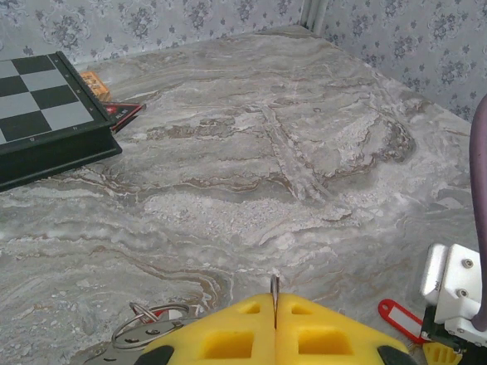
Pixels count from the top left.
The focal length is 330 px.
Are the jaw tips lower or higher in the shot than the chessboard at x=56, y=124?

In the shot, the jaw tips appear lower than the chessboard at x=56, y=124.

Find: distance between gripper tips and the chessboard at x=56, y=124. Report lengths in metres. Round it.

I estimate 0.35 metres.

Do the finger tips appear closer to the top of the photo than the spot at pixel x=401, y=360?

Yes.

